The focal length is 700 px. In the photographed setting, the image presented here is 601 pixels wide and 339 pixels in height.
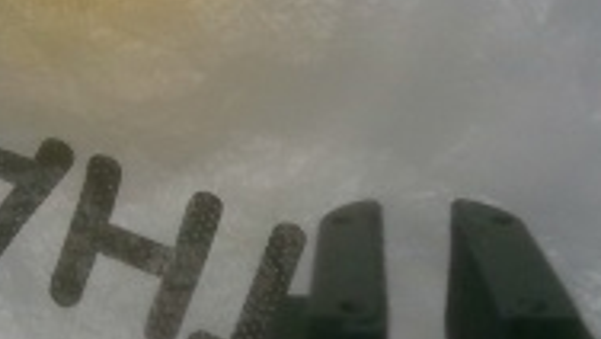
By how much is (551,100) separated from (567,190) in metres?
0.022

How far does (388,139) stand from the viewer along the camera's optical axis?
160 mm

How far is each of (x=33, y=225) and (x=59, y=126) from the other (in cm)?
2.4

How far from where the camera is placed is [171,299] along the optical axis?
0.152 metres

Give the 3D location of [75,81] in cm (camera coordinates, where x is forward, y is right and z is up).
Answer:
(17.5, -5.4, 2.1)

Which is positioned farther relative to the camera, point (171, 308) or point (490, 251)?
point (171, 308)

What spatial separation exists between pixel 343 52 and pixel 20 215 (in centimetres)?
8.5

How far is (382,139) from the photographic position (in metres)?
0.161

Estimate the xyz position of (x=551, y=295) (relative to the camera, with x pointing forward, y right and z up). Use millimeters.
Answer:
(76, 28, -14)

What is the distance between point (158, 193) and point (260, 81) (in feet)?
0.117

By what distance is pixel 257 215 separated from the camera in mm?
158

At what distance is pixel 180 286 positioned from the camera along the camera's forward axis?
15.3cm

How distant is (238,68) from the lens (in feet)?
0.556

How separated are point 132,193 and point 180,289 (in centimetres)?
2.7

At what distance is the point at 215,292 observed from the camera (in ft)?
0.495

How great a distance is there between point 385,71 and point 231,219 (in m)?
0.049

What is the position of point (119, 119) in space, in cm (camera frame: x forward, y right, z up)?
(17.0, -4.3, 1.2)

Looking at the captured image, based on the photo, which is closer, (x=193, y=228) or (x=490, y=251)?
(x=490, y=251)

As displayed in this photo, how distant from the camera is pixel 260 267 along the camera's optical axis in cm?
15.1

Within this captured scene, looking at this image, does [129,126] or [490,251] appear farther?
[129,126]

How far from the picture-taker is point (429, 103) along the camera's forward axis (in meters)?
0.161
